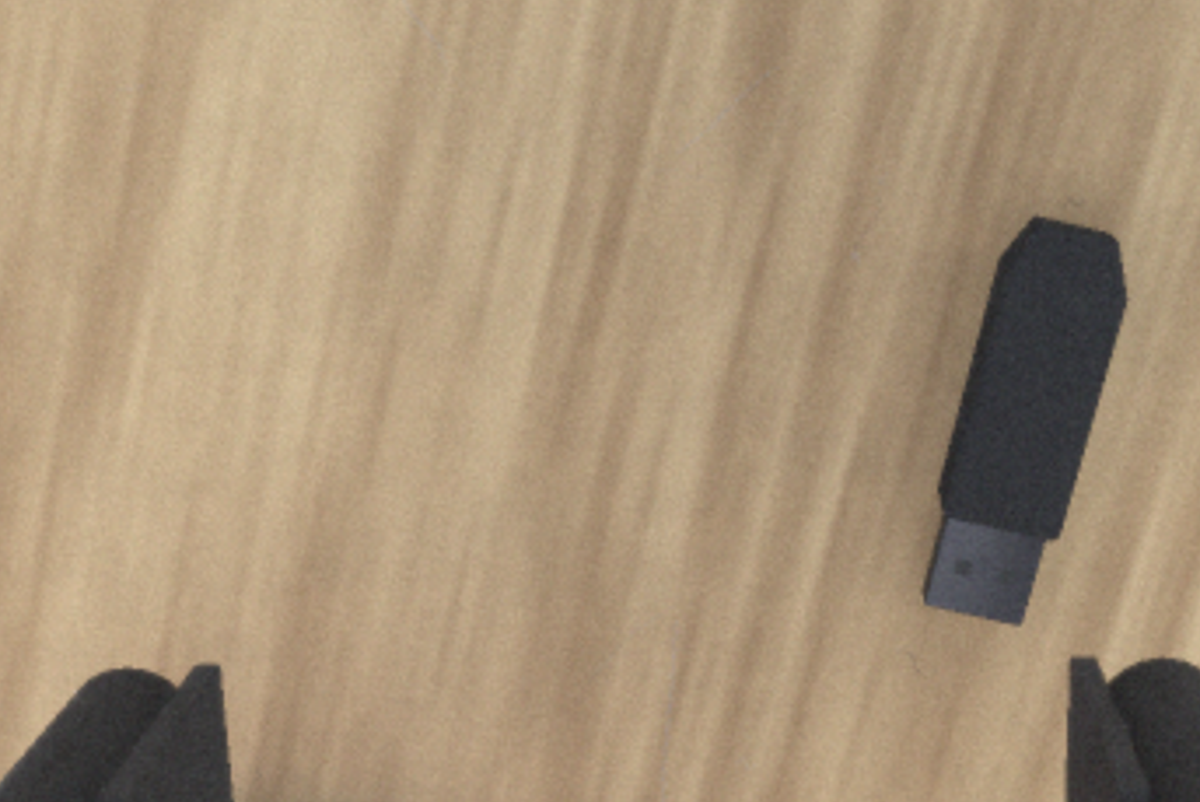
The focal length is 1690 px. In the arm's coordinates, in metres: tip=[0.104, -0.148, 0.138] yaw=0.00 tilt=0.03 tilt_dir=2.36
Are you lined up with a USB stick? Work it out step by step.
USB stick: at (1026, 415)
Spot straight below the gripper: (700, 485)
Offset right in the image ~ 0.038 m
Offset up in the image ~ 0.011 m
Image right, in the arm's axes = (cos(yaw), sin(yaw)) = (cos(0.00), sin(0.00)) = (1.000, 0.000)
Image up, in the arm's axes = (-sin(yaw), cos(yaw)) = (0.000, 1.000)
Move = offset right * image right + offset up * image up = 0.038 * (1.000, 0.000) + 0.011 * (0.000, 1.000) = (0.038, 0.011) m
New position = tip + move = (0.104, -0.148) + (0.038, 0.011) = (0.142, -0.137) m
Length of the move = sqrt(0.038**2 + 0.011**2) = 0.040 m
Lined up (within 0.02 m)? 0.040 >= 0.02, so no
